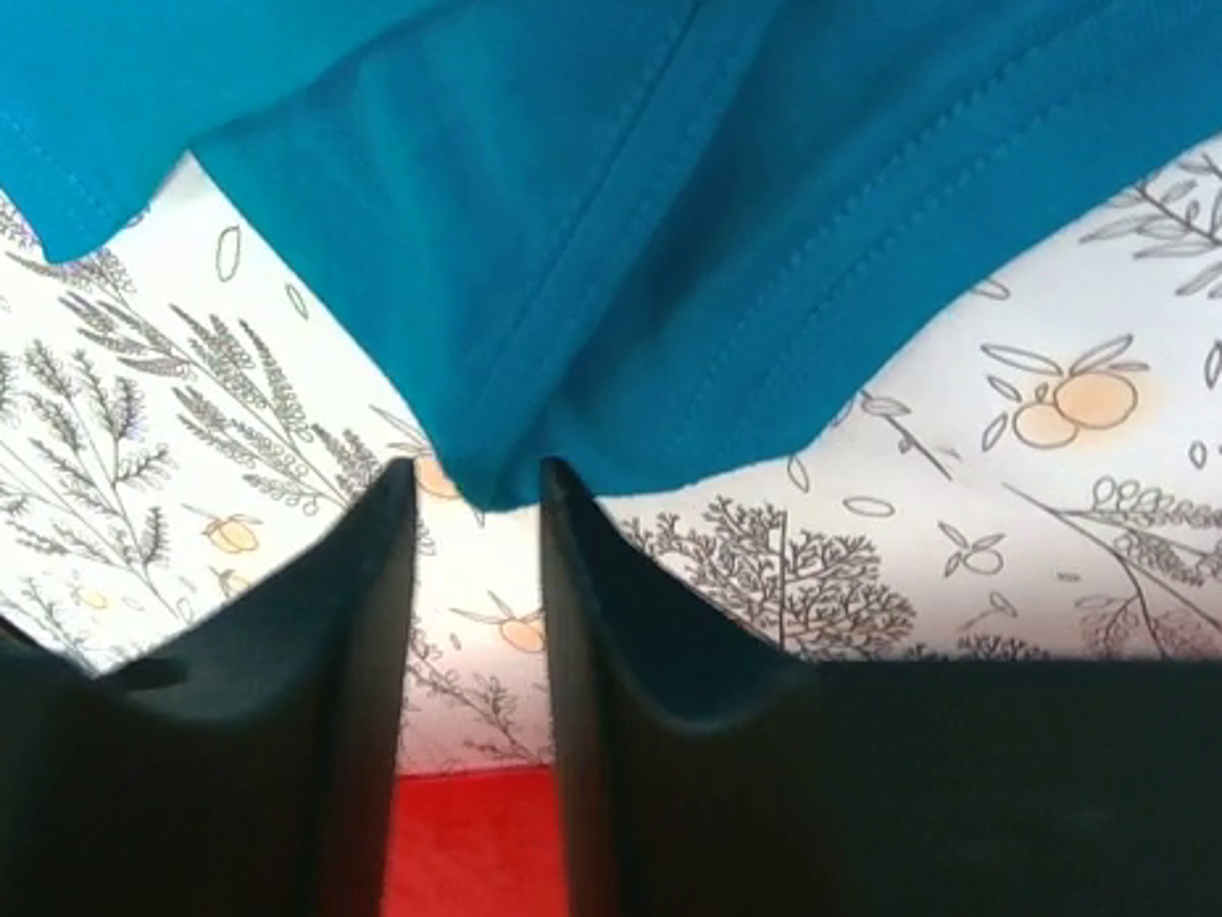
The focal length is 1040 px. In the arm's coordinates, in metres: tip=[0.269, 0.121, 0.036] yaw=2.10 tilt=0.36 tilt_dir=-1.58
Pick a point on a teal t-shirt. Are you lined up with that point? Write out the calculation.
Teal t-shirt: pixel (638, 46)
Where the gripper would land: (496, 434)
Offset right in the picture ≈ 0.016 m
Offset up in the picture ≈ 0.060 m
Picture right, in the arm's axes = (cos(yaw), sin(yaw)) = (cos(2.10), sin(2.10)) = (-0.505, 0.863)
Picture up, in the arm's axes = (-sin(yaw), cos(yaw)) = (-0.863, -0.505)
Move = offset right × picture right + offset up × picture up = 0.016 × (-0.505, 0.863) + 0.060 × (-0.863, -0.505) = (-0.060, -0.016) m
Target = tip + move = (0.269, 0.121) + (-0.060, -0.016) = (0.209, 0.105) m
Length of the move = √((-0.060)² + (-0.016)²) = 0.062 m
Lined up (within 0.02 m)? 0.062 ≥ 0.02, so no
